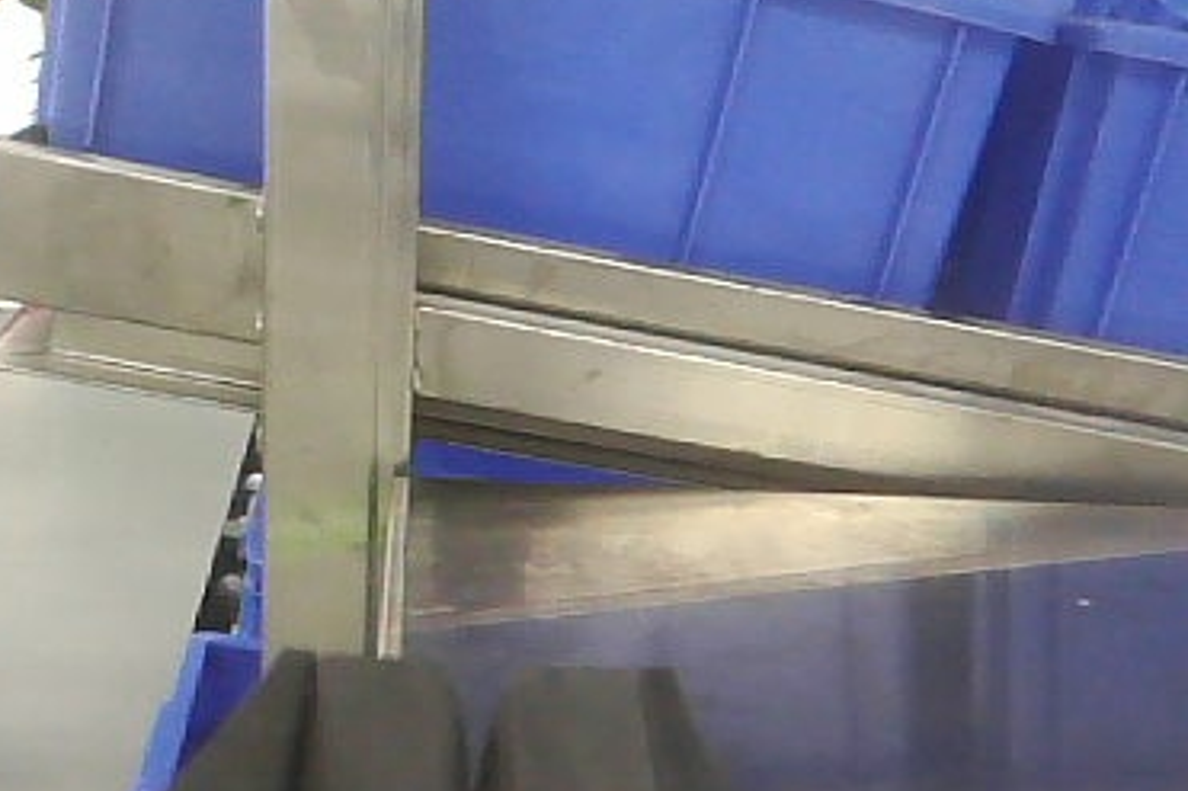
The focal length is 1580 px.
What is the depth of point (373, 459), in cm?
67.3
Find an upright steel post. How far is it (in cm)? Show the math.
Position in the image: (344, 180)
Endpoints: (268, 173), (418, 178)
Size in pixels = sqrt((418 - 268)^2 + (178 - 173)^2) = 150 px
Actual size: about 6.1 cm
Distance = focal length * actual size / size in pixels = 1580 * 6.1 / 150 = 64.3 cm
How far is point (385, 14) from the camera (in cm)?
62.3
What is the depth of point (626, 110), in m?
0.742
